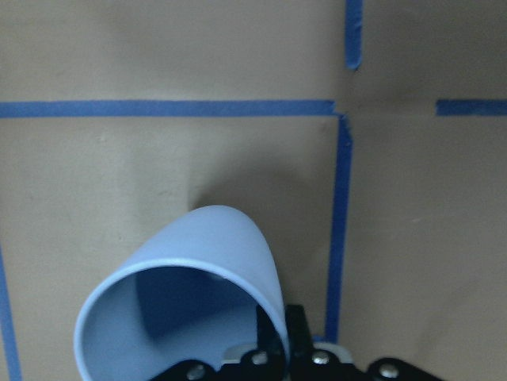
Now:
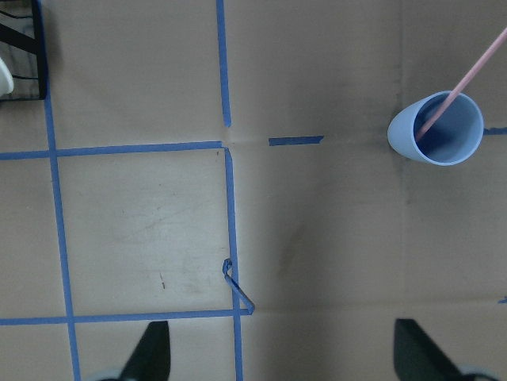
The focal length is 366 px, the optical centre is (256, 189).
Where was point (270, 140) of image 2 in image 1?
[439, 103]
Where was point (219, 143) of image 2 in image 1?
[330, 105]
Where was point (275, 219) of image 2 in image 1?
[423, 263]
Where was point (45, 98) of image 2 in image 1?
out of view
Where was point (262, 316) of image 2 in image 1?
out of view
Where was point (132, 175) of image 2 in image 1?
[141, 164]
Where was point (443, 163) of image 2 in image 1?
out of view
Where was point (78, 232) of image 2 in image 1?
[33, 269]
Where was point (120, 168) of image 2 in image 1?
[114, 148]
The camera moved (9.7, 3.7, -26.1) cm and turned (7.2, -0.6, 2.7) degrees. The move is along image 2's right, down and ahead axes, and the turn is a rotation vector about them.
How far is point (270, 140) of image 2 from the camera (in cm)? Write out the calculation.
Match in image 1: (439, 103)
Lens distortion: small
With the camera's turn undone = (439, 103) rotated by (-7.2, 0.6, -2.7) degrees = (436, 142)
Shift in x = 436 - 270 = 166 px
Pixels from centre = 436 - 256 = 180 px
Depth = (focal length · move right - pixels from centre · move ahead) / shift = (366 · 9.7 - 180 · (-26.1)) / 166 = (3550.2 - (-4698)) / 166 = 8248.2 / 166 = 49.7 cm
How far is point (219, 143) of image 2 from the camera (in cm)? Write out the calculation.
Match in image 1: (330, 105)
Lens distortion: small
With the camera's turn undone = (330, 105) rotated by (-7.2, 0.6, -2.7) degrees = (330, 149)
Shift in x = 330 - 219 = 111 px
Pixels from centre = 330 - 256 = 74 px
Depth = (focal length · move right - pixels from centre · move ahead) / shift = (366 · 9.7 - 74 · (-26.1)) / 111 = (3550.2 - (-1931.4)) / 111 = 5481.6 / 111 = 49.4 cm
